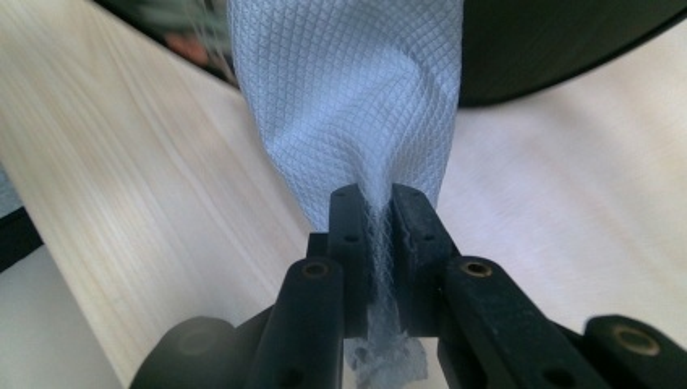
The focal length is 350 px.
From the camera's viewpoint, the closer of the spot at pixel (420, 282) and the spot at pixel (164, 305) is the spot at pixel (420, 282).
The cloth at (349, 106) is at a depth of 10.9 centimetres.
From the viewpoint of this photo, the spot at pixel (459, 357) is 6.8 centimetres away.
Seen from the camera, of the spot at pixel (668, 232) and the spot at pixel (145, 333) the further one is the spot at pixel (145, 333).
